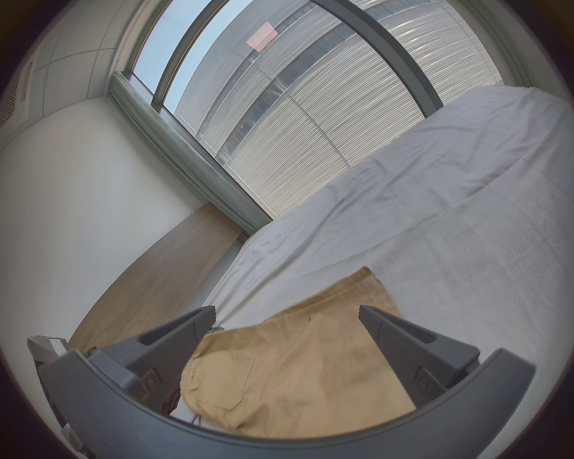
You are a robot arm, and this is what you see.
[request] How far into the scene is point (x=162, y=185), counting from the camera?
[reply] 1.025 meters
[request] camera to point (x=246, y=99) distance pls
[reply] 0.840 meters
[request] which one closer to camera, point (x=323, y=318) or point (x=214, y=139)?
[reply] point (x=323, y=318)
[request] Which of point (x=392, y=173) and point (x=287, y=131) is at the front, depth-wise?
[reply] point (x=392, y=173)
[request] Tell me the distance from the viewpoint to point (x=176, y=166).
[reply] 1.070 meters
